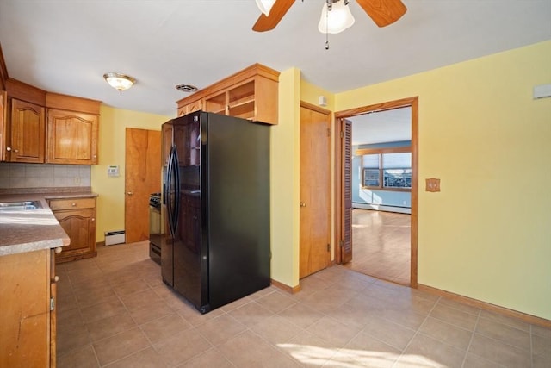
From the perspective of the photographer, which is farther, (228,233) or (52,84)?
(52,84)

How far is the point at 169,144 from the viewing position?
267cm

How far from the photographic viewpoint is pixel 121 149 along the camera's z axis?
432 cm

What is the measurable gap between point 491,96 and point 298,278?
256 cm

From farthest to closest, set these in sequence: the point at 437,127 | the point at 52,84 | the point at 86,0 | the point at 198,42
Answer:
1. the point at 52,84
2. the point at 437,127
3. the point at 198,42
4. the point at 86,0

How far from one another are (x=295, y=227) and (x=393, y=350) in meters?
1.30

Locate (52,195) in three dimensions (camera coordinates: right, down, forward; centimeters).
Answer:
(-316, 16, 348)

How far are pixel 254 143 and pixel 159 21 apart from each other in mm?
1288

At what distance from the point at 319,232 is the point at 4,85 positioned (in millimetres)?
4163

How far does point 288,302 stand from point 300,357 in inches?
29.1

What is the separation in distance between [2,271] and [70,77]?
8.88ft

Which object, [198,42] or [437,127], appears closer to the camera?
[198,42]

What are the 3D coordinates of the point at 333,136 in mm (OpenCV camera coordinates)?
(803, -654, 3398)

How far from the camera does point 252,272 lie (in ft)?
8.59

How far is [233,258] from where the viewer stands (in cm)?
245

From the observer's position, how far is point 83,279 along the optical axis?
2883 millimetres

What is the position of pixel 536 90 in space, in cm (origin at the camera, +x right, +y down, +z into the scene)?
(219, -78, 206)

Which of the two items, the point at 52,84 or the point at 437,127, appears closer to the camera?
the point at 437,127

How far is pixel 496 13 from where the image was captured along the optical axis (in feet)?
5.51

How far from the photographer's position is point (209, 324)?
2.07 m

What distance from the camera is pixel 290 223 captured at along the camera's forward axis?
2629 mm

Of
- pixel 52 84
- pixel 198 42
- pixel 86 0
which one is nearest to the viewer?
pixel 86 0

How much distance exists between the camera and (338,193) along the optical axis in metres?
3.40
